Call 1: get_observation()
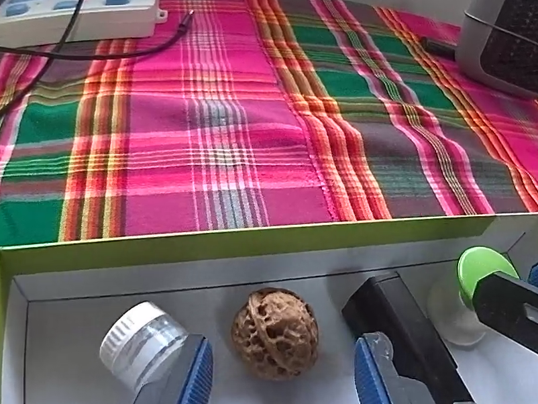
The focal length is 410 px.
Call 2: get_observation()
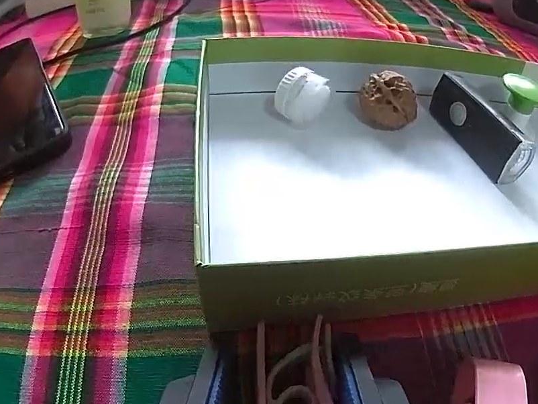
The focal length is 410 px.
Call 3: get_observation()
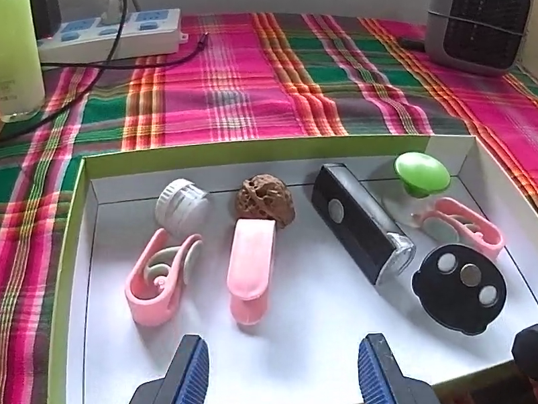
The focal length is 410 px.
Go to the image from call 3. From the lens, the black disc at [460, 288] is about 0.19 m away.
